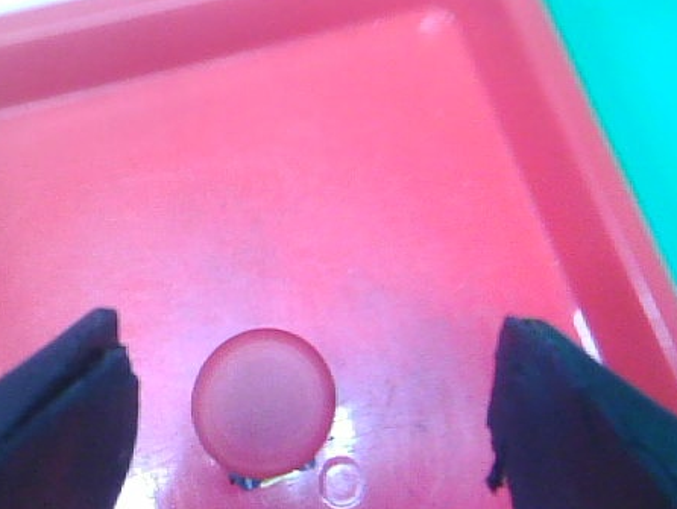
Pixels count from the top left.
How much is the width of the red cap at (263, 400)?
Approx. 0.037 metres.
